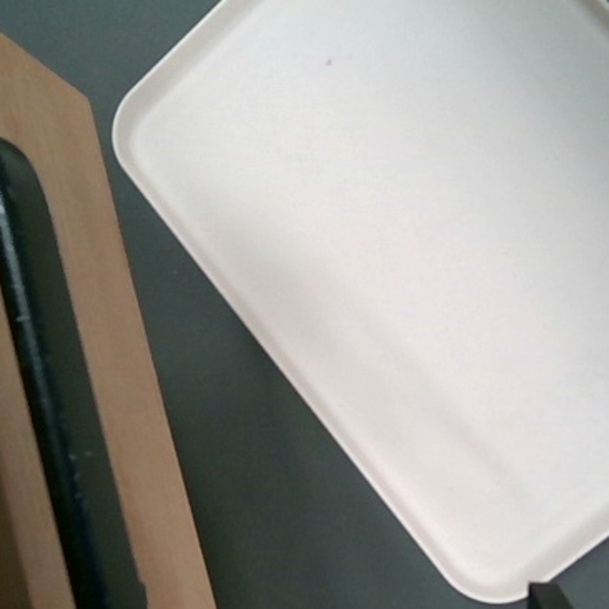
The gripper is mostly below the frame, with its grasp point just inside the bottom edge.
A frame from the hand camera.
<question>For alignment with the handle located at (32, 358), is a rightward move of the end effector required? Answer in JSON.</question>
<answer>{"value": false}</answer>
